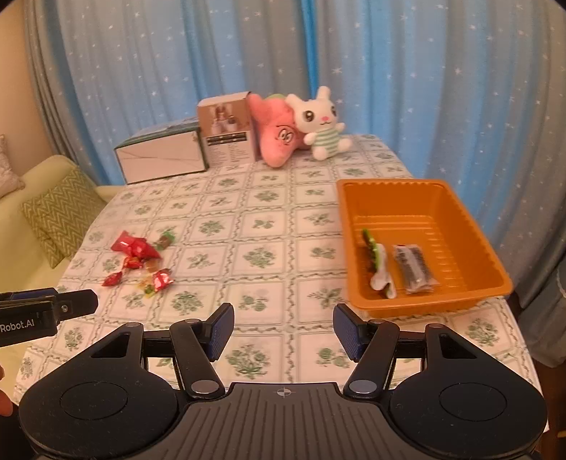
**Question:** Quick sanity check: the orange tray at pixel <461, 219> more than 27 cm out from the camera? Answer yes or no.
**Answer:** yes

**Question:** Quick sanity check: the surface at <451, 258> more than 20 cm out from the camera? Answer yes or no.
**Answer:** yes

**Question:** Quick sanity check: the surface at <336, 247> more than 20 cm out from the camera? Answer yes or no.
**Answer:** yes

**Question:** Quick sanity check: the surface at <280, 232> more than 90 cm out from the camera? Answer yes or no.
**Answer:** no

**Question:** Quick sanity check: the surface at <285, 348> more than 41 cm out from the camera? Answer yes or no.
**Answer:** no

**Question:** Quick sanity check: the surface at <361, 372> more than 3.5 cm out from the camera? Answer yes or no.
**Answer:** yes

